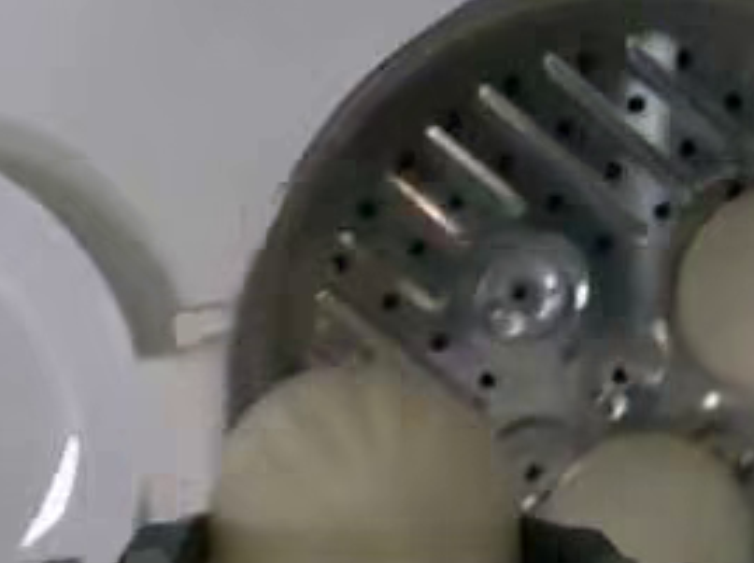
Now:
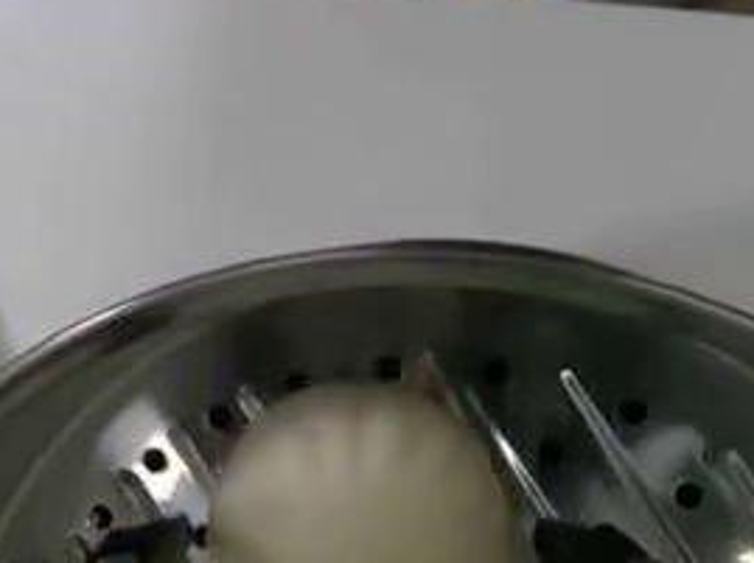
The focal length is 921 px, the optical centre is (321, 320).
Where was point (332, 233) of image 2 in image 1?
[375, 45]
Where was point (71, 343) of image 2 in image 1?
[373, 92]
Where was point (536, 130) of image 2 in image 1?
out of view
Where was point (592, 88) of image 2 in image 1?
out of view
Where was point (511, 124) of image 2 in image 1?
out of view
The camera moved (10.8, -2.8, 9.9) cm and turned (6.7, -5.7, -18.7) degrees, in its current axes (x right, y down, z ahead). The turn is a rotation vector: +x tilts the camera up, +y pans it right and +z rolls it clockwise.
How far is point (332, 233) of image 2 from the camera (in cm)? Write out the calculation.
Match in image 1: (375, 45)
Lens distortion: small
Without the rotation = (375, 45) rotated by (-6.7, 5.7, 18.7) degrees = (531, 200)
Disparity in x = 531 − 332 = 199 px
Pixels from centre = 531 − 321 = 210 px
Depth = (focal length × move right − pixels from centre × move ahead) / disparity = (921 × 10.8 − 210 × 9.9) / 199 = (9946.8 − 2079) / 199 = 7867.8 / 199 = 39.5 cm
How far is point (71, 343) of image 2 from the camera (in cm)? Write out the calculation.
Match in image 1: (373, 92)
Lens distortion: small
Without the rotation = (373, 92) rotated by (-6.7, 5.7, 18.7) degrees = (515, 243)
Disparity in x = 515 − 71 = 444 px
Pixels from centre = 515 − 321 = 194 px
Depth = (focal length × move right − pixels from centre × move ahead) / disparity = (921 × 10.8 − 194 × 9.9) / 444 = (9946.8 − 1920.6) / 444 = 8026.2 / 444 = 18.1 cm
